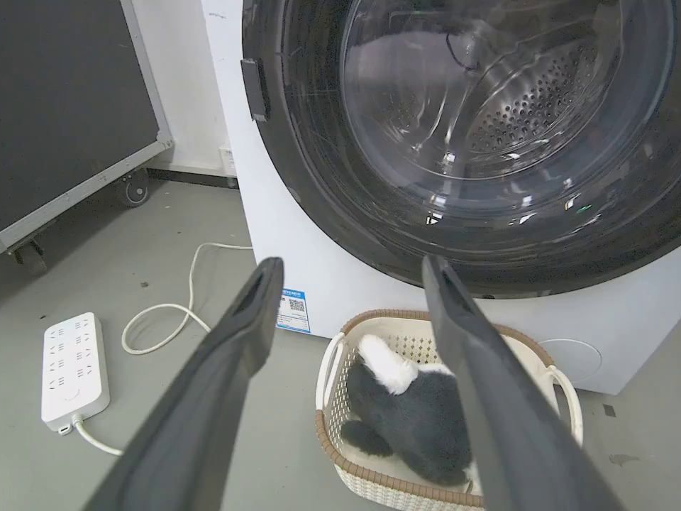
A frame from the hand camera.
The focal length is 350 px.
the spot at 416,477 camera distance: 44.6 cm
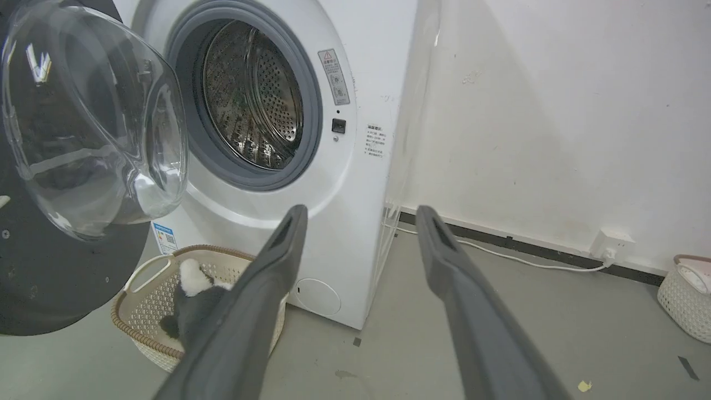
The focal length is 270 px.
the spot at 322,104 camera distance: 44.1 cm
